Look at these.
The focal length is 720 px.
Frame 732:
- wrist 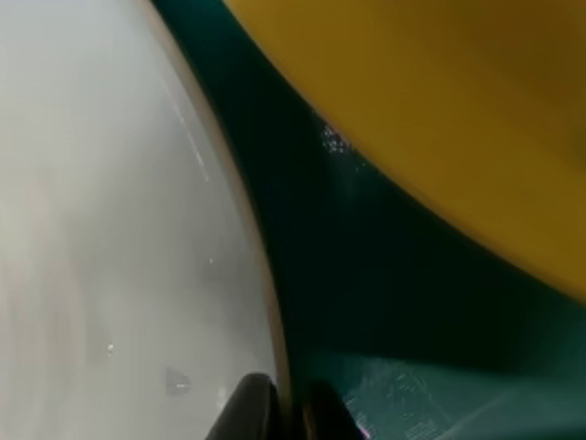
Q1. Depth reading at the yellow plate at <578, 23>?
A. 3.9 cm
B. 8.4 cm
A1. B

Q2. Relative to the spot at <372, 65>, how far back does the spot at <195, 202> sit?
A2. 2.0 cm

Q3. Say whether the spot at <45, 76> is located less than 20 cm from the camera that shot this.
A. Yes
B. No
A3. A

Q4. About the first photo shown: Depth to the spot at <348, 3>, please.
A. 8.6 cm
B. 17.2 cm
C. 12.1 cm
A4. A

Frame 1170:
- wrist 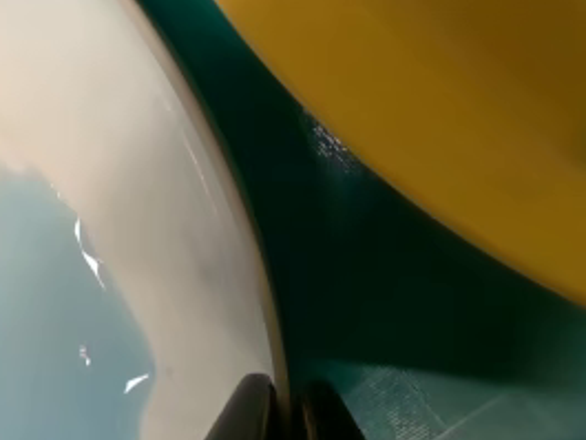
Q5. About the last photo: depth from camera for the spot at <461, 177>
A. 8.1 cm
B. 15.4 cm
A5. A

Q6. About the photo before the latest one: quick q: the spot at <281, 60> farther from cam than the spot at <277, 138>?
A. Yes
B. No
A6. B

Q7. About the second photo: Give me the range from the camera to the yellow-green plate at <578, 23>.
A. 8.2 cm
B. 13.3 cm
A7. A

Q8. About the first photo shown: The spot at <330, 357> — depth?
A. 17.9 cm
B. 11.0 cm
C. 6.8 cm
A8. B

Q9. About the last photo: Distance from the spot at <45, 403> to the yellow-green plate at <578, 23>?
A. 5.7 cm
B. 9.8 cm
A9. B

